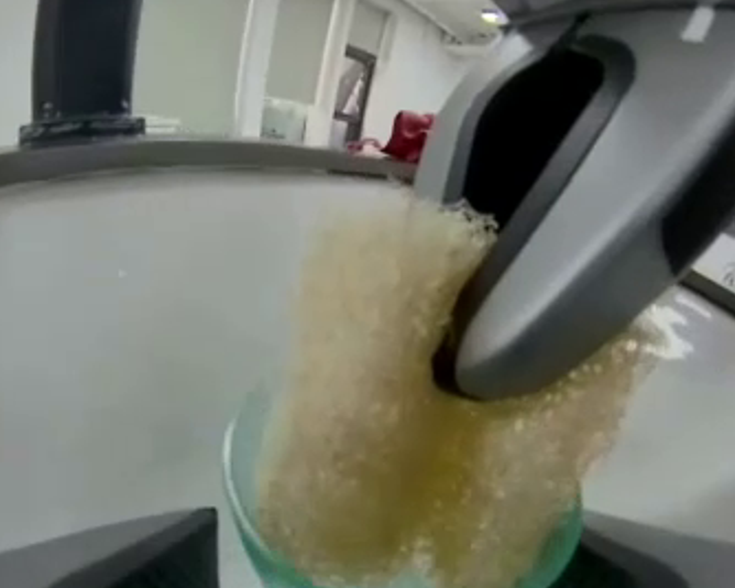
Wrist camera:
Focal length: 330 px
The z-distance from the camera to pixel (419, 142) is 25.2 centimeters.
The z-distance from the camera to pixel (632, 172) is 5.6 centimeters.
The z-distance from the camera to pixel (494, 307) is 7.1 centimeters.
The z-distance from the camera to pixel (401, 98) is 435.8 centimeters.
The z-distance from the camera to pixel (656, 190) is 5.1 centimeters.
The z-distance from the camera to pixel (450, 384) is 7.6 centimeters.
